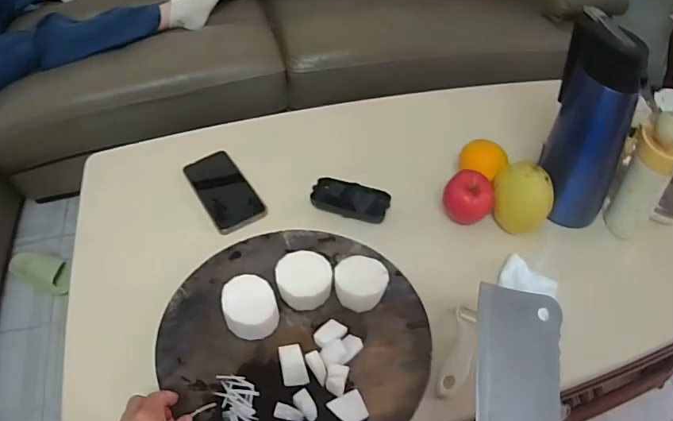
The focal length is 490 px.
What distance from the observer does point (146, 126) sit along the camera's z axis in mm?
1057

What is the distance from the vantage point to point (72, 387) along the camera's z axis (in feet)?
1.686

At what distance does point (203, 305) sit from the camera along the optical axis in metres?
0.551

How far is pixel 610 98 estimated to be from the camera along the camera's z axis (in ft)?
1.855

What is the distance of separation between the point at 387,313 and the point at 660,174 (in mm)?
432

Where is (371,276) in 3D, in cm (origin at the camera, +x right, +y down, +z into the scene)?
(3.9, 7.3, 54.2)

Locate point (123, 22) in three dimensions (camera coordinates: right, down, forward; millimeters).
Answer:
(-548, -520, 1158)

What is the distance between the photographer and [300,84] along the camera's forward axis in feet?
3.802

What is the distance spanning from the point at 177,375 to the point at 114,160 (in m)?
0.442

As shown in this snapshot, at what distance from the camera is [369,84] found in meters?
1.182

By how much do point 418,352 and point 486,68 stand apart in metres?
0.910

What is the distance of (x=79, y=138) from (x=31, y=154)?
0.456 feet

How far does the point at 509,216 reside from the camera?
2.226ft

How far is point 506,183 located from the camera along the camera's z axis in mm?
661

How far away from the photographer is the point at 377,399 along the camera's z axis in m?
0.478

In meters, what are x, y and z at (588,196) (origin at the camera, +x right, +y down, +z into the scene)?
(0.378, -0.028, 0.659)

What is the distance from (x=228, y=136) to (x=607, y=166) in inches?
23.63
